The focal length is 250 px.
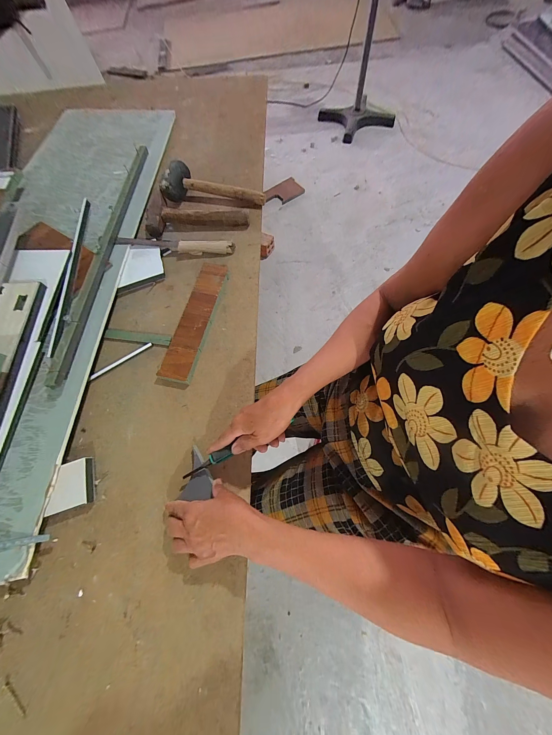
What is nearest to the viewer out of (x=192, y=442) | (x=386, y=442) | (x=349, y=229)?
(x=386, y=442)

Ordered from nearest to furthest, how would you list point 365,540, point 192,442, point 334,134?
point 365,540
point 192,442
point 334,134

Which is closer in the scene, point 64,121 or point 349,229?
point 64,121

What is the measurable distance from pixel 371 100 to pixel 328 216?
31.27 inches

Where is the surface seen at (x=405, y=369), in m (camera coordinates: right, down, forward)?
(0.128, 0.002, 0.249)

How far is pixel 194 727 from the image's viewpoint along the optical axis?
0.302 m

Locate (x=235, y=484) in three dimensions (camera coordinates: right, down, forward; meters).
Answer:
(-0.065, 0.186, 0.400)

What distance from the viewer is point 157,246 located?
0.564 meters

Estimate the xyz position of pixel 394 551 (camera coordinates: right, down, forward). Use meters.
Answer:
(0.130, 0.202, 0.277)

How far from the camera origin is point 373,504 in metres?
0.360

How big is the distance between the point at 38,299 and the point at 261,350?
0.728 m

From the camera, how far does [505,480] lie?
180 mm

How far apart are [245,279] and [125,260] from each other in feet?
0.849

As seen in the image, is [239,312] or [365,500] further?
[239,312]

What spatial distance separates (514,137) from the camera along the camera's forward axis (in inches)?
7.09

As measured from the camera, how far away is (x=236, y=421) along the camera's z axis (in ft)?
1.159

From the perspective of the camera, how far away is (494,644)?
200 mm

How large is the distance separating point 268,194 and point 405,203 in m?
0.716

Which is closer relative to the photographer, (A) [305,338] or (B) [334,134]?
(A) [305,338]

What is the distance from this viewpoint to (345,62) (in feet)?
4.901

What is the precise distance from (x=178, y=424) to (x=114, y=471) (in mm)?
122

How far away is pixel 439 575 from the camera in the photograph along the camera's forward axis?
24.7cm

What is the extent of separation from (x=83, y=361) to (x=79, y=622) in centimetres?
38.7
